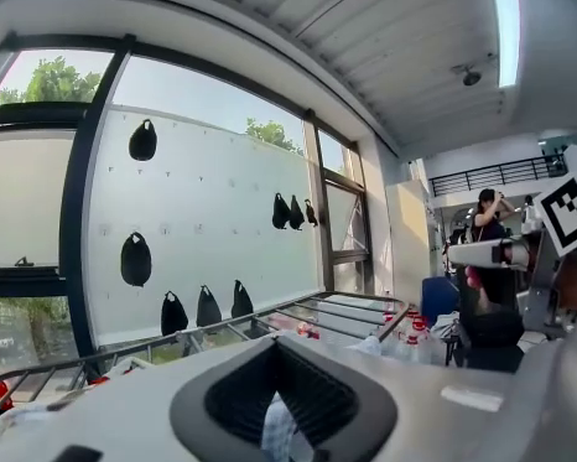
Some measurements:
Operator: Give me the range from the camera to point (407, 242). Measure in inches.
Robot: Around 76 in.
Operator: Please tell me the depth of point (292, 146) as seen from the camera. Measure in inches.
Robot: Point (292, 146) sits about 65 in away.
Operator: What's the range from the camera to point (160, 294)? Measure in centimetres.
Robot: It's roughly 78 cm from the lens.
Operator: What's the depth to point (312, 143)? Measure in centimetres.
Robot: It's roughly 174 cm from the lens.
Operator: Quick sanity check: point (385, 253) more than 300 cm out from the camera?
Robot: No
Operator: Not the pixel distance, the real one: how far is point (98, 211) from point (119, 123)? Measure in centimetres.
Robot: The distance is about 51 cm.
